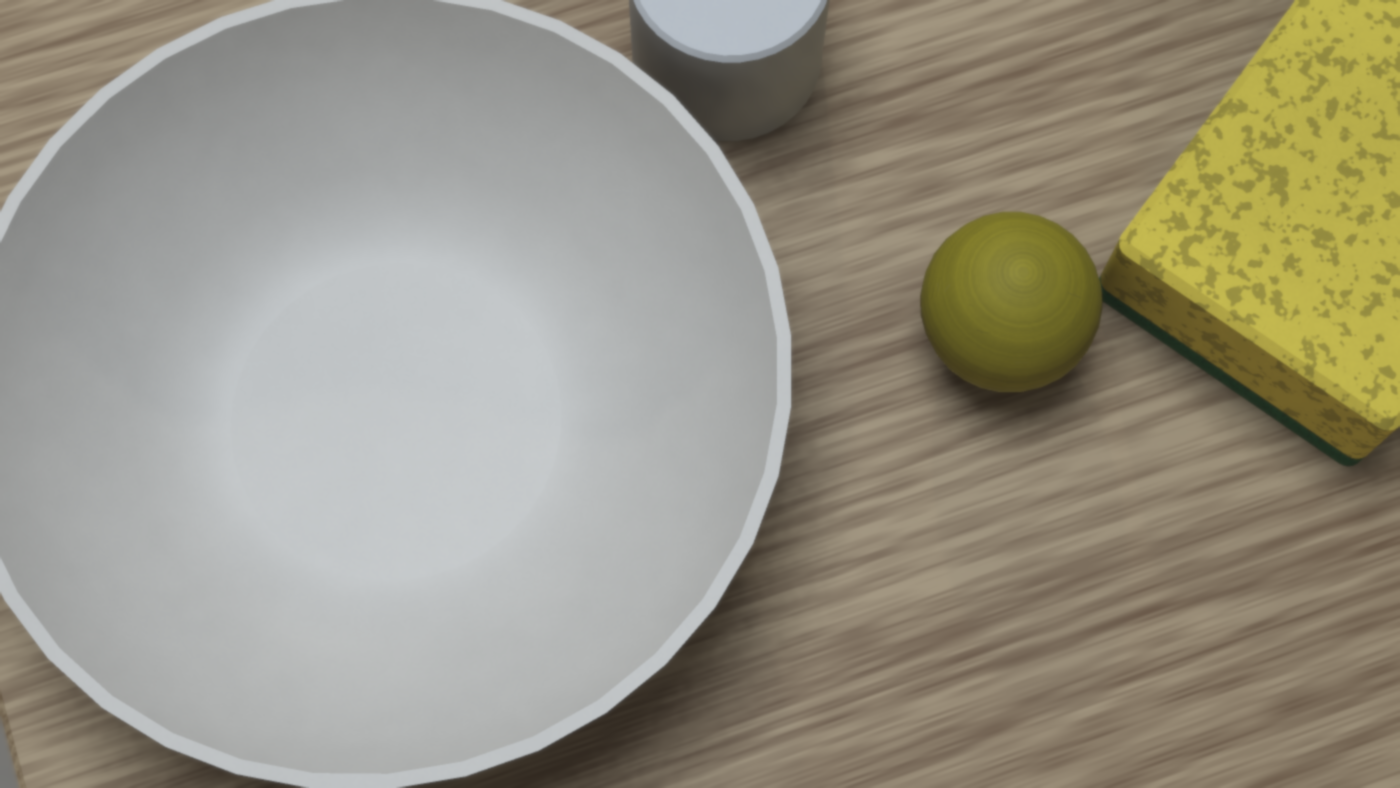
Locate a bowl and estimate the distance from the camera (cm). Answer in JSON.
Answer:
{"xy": [380, 388], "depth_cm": 51.4}

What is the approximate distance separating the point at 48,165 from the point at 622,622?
0.158m

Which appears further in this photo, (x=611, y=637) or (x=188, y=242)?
(x=188, y=242)

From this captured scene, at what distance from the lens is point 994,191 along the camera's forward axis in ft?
1.748

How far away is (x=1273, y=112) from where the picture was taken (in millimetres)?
503

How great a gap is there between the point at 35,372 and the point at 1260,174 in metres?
0.271

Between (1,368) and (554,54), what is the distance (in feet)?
0.450

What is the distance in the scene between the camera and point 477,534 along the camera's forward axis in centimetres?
50.5

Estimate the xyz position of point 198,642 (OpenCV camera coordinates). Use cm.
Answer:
(-10.7, 5.3, 48.4)

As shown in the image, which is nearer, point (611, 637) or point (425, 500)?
point (611, 637)

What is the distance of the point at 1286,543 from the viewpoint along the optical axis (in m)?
0.509

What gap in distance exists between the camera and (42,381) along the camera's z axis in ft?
1.611

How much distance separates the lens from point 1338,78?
0.505 meters

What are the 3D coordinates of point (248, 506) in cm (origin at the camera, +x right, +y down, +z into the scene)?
(-10.1, 2.5, 50.6)

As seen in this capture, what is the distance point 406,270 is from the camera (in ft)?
1.714

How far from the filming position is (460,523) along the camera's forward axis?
19.90 inches

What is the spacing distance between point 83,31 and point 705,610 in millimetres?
216
